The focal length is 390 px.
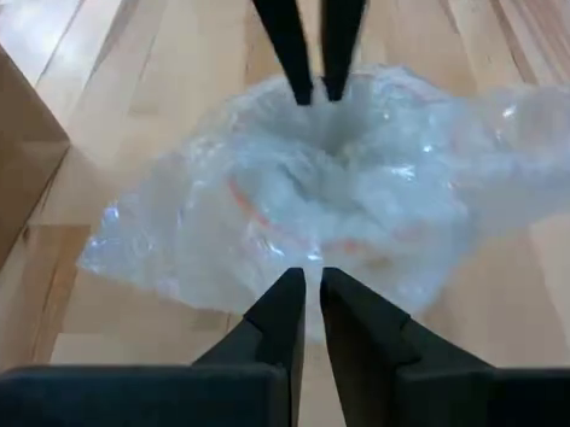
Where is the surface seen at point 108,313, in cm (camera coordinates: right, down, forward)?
(-10.0, 5.6, 21.7)

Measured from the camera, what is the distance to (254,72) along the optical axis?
32.5 centimetres

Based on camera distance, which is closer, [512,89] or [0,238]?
[0,238]

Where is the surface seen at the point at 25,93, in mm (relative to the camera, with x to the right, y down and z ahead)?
(-161, -75, 239)

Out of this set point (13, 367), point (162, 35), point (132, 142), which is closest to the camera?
point (13, 367)

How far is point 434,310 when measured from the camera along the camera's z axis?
0.696ft

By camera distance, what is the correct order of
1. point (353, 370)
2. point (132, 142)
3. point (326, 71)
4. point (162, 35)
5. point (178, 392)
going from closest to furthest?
point (178, 392), point (353, 370), point (326, 71), point (132, 142), point (162, 35)

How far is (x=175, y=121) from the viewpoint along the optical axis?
297 millimetres

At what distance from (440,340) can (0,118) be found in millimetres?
257

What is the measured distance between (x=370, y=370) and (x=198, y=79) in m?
0.304

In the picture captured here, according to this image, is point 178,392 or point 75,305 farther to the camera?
point 75,305

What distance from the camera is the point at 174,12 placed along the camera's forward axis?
0.380 m

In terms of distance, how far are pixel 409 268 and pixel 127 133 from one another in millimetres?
222

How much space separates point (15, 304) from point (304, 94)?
207 mm

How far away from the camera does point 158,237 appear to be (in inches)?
9.19

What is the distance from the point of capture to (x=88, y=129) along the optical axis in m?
0.296

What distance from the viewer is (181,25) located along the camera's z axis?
36.7cm

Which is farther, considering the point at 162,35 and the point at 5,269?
the point at 162,35

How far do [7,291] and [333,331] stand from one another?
222 mm

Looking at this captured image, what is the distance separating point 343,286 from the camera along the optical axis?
0.296 feet

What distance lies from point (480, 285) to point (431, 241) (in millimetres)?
35

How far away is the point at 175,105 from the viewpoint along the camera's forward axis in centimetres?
30.7

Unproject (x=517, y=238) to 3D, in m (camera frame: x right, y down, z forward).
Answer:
(0.139, 0.015, 0.235)
